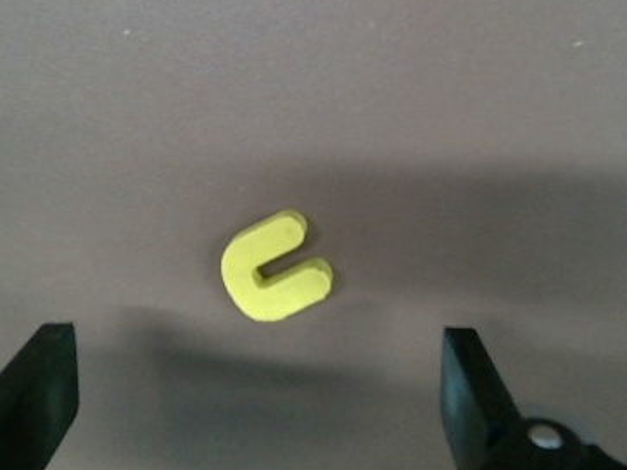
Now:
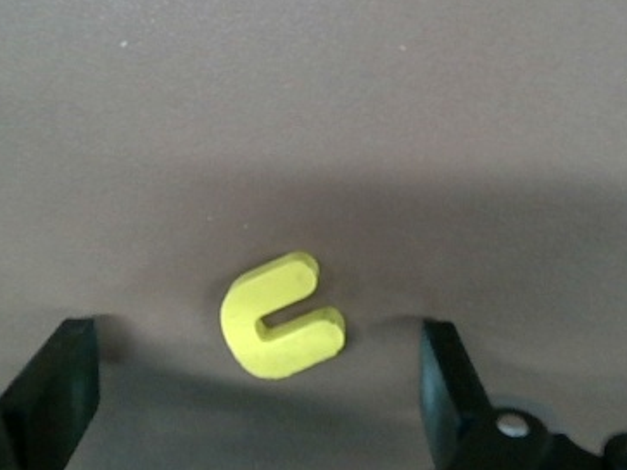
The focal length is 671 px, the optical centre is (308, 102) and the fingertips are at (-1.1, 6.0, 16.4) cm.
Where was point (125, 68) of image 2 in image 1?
[128, 53]
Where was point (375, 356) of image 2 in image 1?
[361, 301]
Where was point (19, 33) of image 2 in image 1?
[34, 27]
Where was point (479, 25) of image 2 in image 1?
[440, 1]
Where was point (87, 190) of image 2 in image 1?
[100, 163]
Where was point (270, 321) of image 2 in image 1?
[266, 272]
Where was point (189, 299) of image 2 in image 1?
[193, 256]
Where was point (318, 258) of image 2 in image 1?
[306, 215]
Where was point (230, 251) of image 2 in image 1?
[228, 211]
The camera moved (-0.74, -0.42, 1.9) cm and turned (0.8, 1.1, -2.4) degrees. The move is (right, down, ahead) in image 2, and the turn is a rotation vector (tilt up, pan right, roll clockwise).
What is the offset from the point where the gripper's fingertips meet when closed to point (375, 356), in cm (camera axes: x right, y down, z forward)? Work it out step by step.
In image 1: (361, 301)
Lens distortion: small
With the camera's turn undone = (361, 301) rotated by (-0.8, -1.1, 2.4) degrees = (340, 313)
Parallax in y = 313 − 356 = -43 px
Pixels from centre = 313 − 102 = 211 px
Depth = (focal length × move down − pixels from centre × move ahead) ÷ parallax = (671 × (-0.42) − 211 × 1.9) ÷ (-43) = (-281.82 − 400.9) ÷ (-43) = -682.72 ÷ (-43) = 15.9 cm
Right of the camera = (x − centre x) × depth ÷ focal length = (375 − 308) × 15.9 ÷ 671 = 1.6 cm
Down from the camera = (y − centre y) × depth ÷ focal length = (356 − 102) × 15.9 ÷ 671 = 6.0 cm
Offset = (right, down, depth) − fingertips = (1.6, 6.0, 15.9) − (-1.1, 6.0, 16.4) = (2.7, 0.0, -0.5) cm
If I closed now, would that point be between the fingertips? maybe
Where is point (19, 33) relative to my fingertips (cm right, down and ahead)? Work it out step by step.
In image 1: (34, 27)
Lens distortion: small
With the camera's turn undone = (34, 27) rotated by (-0.8, -1.1, 2.4) degrees = (23, 24)
Parallax in y = 24 − 33 = -9 px, too small to triangulate
Estimated depth ≈ 15.2 cm
Right of the camera = (x − centre x) × depth ÷ focal length = (19 − 308) × 15.2 ÷ 671 = -6.5 cm
Down from the camera = (y − centre y) × depth ÷ focal length = (33 − 102) × 15.2 ÷ 671 = -1.6 cm
Offset = (right, down, depth) − fingertips = (-6.5, -1.6, 15.2) − (-1.1, 6.0, 16.4) = (-5.4, -7.6, -1.2) cm
If I closed now, would that point be between the fingertips? no
